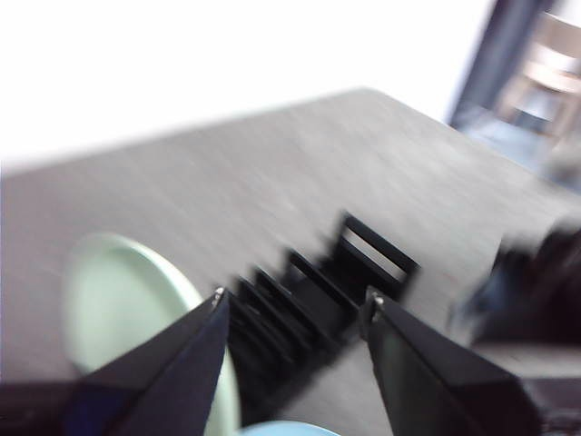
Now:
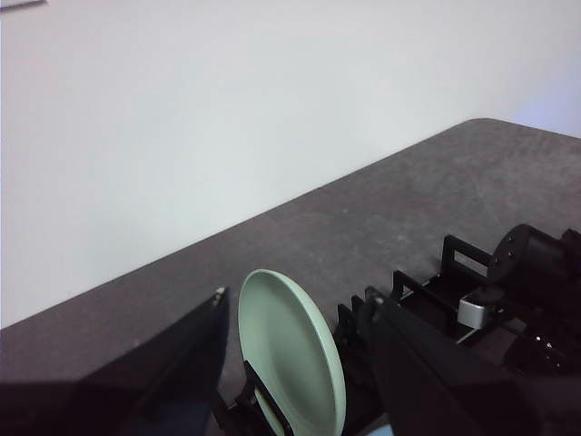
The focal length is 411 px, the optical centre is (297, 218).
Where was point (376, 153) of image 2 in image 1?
[264, 101]
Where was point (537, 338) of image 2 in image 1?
hidden
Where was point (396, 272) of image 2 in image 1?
[290, 251]
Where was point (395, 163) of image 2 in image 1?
[284, 116]
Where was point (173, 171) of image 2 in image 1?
out of view
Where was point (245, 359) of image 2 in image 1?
[81, 355]
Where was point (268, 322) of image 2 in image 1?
[121, 307]
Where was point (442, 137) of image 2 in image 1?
[333, 99]
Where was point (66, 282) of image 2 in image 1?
out of view
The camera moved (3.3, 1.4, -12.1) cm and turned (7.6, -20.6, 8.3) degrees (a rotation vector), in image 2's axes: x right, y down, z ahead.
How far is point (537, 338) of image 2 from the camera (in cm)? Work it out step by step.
Match in image 1: hidden, so can't triangulate
Estimated depth ≈ 35.7 cm
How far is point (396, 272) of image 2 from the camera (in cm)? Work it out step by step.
Match in image 1: (290, 251)
Lens distortion: small
Without the rotation = (290, 251) rotated by (-7.6, 20.6, -8.3) degrees = (454, 300)
Parallax in x = 454 - 396 = 58 px
Pixels from centre = 454 - 297 = 157 px
Depth = (focal length · move right - pixels from centre · move ahead) / parallax = (411 · 3.3 - 157 · (-12.1)) / 58 = (1356.3 - (-1899.7)) / 58 = 3256 / 58 = 56.1 cm
